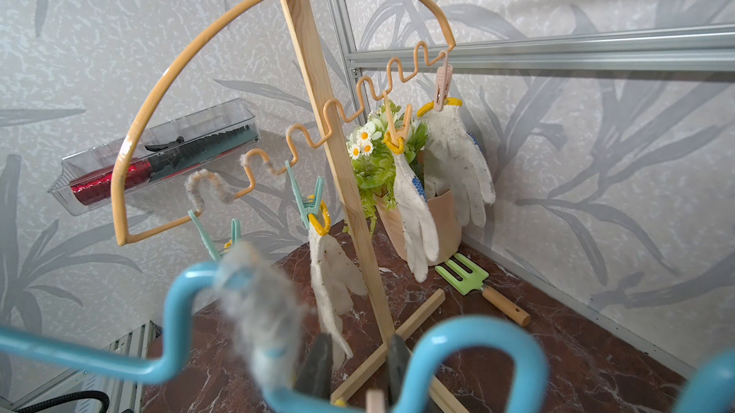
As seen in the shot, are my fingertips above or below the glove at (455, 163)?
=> below
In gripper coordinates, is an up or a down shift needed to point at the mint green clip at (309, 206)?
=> down
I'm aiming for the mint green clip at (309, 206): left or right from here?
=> left
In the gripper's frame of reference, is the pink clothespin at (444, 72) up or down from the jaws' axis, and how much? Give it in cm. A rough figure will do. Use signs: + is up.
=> 5
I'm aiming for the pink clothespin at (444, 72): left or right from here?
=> right
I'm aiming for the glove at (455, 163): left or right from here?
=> right
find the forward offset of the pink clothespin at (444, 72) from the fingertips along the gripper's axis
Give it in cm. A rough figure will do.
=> 34
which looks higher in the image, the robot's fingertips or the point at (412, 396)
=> the robot's fingertips
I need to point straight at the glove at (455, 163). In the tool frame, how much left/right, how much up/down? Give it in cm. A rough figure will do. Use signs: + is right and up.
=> [15, -8]
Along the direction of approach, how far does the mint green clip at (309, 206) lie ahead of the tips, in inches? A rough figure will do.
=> 8
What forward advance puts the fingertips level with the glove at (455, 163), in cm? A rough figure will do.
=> 35
